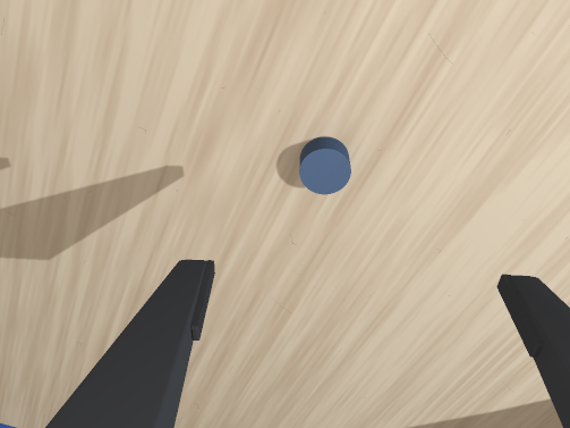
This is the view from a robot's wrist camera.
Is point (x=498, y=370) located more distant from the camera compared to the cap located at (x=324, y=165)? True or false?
True
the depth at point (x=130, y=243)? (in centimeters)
I'd say 28.3 cm.
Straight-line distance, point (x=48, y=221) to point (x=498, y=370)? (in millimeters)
Around 312 mm, point to point.
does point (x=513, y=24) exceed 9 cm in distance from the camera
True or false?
True
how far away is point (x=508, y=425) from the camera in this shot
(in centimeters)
Somewhere near 36.5 cm.
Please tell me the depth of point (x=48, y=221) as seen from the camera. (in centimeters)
I'd estimate 27.7 cm.
